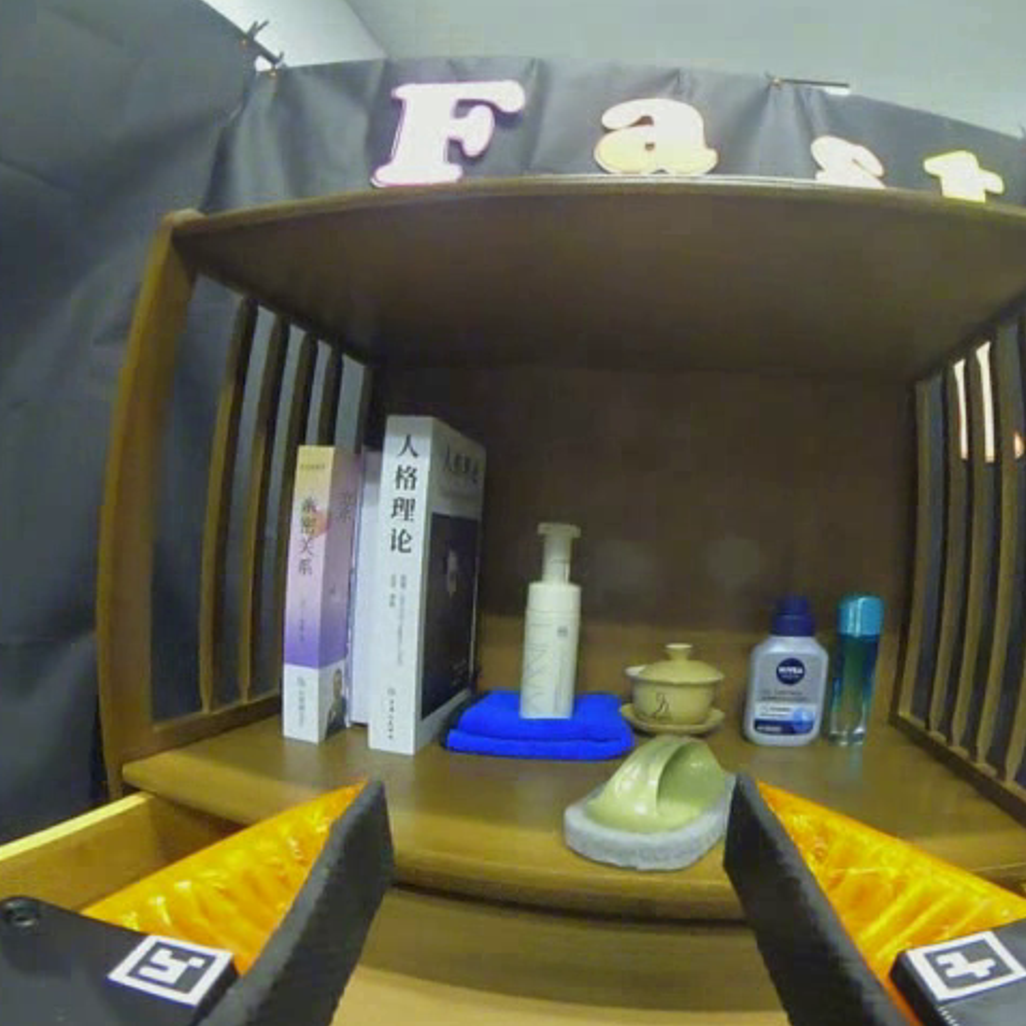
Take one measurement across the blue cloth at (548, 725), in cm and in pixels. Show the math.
Actual span ≈ 12.4 cm
Edges: (457, 724), (629, 727)
Span in the image = √((629 - 457)² + (727 - 724)²) = 172 px
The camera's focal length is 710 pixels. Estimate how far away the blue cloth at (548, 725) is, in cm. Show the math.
Distance from the camera = focal length · actual span / span in the image = 710 · 12.4 / 172 = 51.2 cm
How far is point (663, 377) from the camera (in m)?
0.657
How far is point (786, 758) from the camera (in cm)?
49.4
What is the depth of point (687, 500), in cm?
64.2
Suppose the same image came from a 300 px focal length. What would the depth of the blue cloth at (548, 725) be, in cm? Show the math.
Distance from the camera = focal length · actual span / span in the image = 300 · 12.4 / 172 = 21.6 cm
